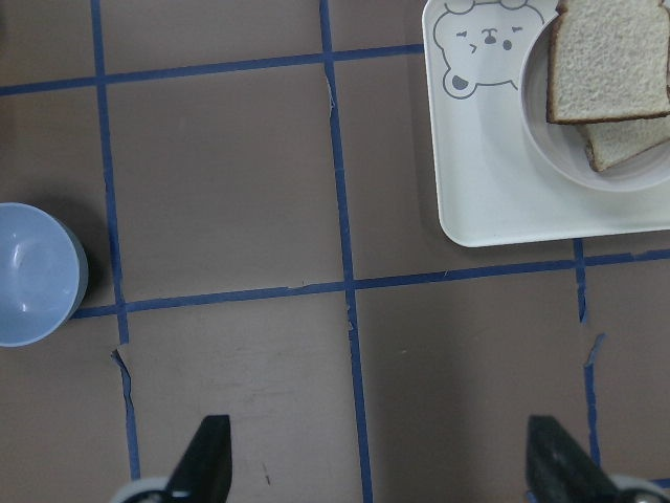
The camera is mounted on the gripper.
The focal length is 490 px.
- how far is the bread at (612, 141) off the gripper line vertically in the hand cam
- Shift 13.1 centimeters up to line up.
